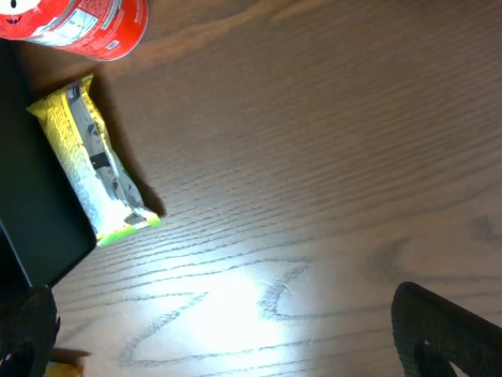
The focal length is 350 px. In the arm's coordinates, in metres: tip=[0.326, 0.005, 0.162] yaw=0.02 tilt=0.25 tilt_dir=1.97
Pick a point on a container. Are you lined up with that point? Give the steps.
Container: pixel (85, 23)
Spot straight below the gripper: (241, 183)
Offset right in the picture ~ -0.079 m
Offset up in the picture ~ 0.098 m
Picture right, in the arm's axes = (cos(yaw), sin(yaw)) = (cos(0.02), sin(0.02)) = (1.000, 0.020)
Picture up, in the arm's axes = (-sin(yaw), cos(yaw)) = (-0.020, 1.000)
Move = offset right * picture right + offset up * picture up = -0.079 * (1.000, 0.020) + 0.098 * (-0.020, 1.000) = (-0.081, 0.096) m
Goal = tip + move = (0.326, 0.005) + (-0.081, 0.096) = (0.245, 0.101) m
Length of the move = sqrt((-0.081)**2 + 0.096**2) = 0.126 m
Lined up (within 0.02 m)? 0.126 >= 0.02, so no
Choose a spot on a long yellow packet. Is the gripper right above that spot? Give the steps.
Long yellow packet: pixel (70, 119)
Spot straight below the gripper: (241, 183)
Offset right in the picture ~ -0.122 m
Offset up in the picture ~ 0.047 m
Picture right, in the arm's axes = (cos(yaw), sin(yaw)) = (cos(0.02), sin(0.02)) = (1.000, 0.020)
Picture up, in the arm's axes = (-sin(yaw), cos(yaw)) = (-0.020, 1.000)
Move = offset right * picture right + offset up * picture up = -0.122 * (1.000, 0.020) + 0.047 * (-0.020, 1.000) = (-0.123, 0.045) m
Goal = tip + move = (0.326, 0.005) + (-0.123, 0.045) = (0.203, 0.050) m
Length of the move = sqrt((-0.123)**2 + 0.045**2) = 0.131 m
Lined up (within 0.02 m)? 0.131 >= 0.02, so no
